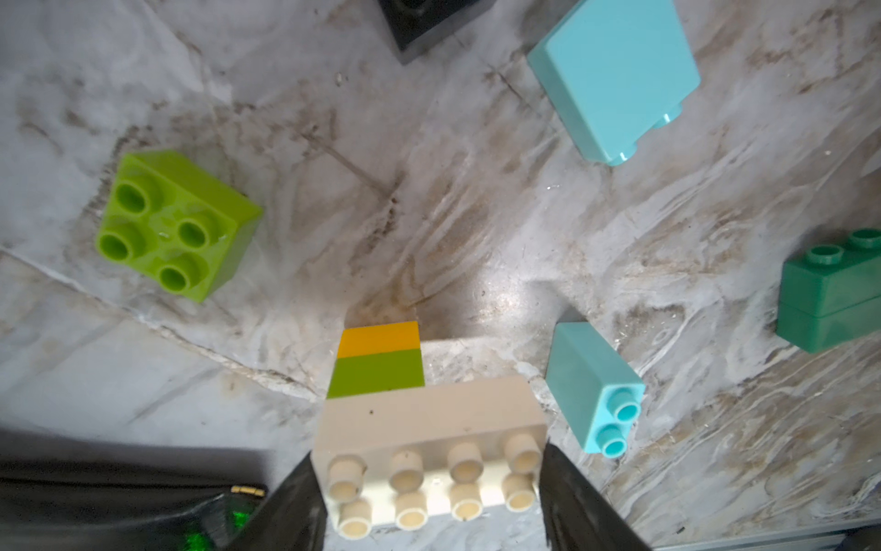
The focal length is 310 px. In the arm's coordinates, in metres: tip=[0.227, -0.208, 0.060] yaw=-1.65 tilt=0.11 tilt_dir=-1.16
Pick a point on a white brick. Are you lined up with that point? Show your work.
White brick: pixel (429, 419)
Going straight down, the gripper lands at: (435, 461)
Error right in the picture: about -0.001 m
Error up in the picture: about 0.018 m
Picture right, in the arm's axes = (cos(yaw), sin(yaw)) = (cos(-1.65), sin(-1.65)) = (-0.079, -0.997)
Picture up, in the arm's axes = (-sin(yaw), cos(yaw)) = (0.997, -0.079)
Move = error right * picture right + error up * picture up = -0.001 * (-0.079, -0.997) + 0.018 * (0.997, -0.079) = (0.018, 0.000) m
New position = tip + move = (0.227, -0.208) + (0.018, 0.000) = (0.245, -0.208) m
Length of the move = sqrt(0.018^2 + 0.000^2) = 0.018 m
Lined up (within 0.02 m)? 0.018 < 0.02, so yes
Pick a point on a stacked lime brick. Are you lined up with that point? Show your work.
Stacked lime brick: pixel (376, 373)
Going straight down, the gripper lands at: (435, 461)
Error right in the picture: about -0.018 m
Error up in the picture: about 0.018 m
Picture right, in the arm's axes = (cos(yaw), sin(yaw)) = (cos(-1.65), sin(-1.65)) = (-0.079, -0.997)
Picture up, in the arm's axes = (-sin(yaw), cos(yaw)) = (0.997, -0.079)
Move = error right * picture right + error up * picture up = -0.018 * (-0.079, -0.997) + 0.018 * (0.997, -0.079) = (0.019, 0.017) m
New position = tip + move = (0.227, -0.208) + (0.019, 0.017) = (0.246, -0.191) m
Length of the move = sqrt(0.019^2 + 0.017^2) = 0.025 m
Lined up (within 0.02 m)? 0.025 >= 0.02, so no
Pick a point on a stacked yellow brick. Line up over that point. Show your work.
Stacked yellow brick: pixel (379, 339)
Going straight down, the gripper lands at: (435, 461)
Error right in the picture: about -0.019 m
Error up in the picture: about 0.019 m
Picture right, in the arm's axes = (cos(yaw), sin(yaw)) = (cos(-1.65), sin(-1.65)) = (-0.079, -0.997)
Picture up, in the arm's axes = (-sin(yaw), cos(yaw)) = (0.997, -0.079)
Move = error right * picture right + error up * picture up = -0.019 * (-0.079, -0.997) + 0.019 * (0.997, -0.079) = (0.020, 0.017) m
New position = tip + move = (0.227, -0.208) + (0.020, 0.017) = (0.247, -0.191) m
Length of the move = sqrt(0.020^2 + 0.017^2) = 0.026 m
Lined up before the move (within 0.02 m)? 0.026 >= 0.02, so no
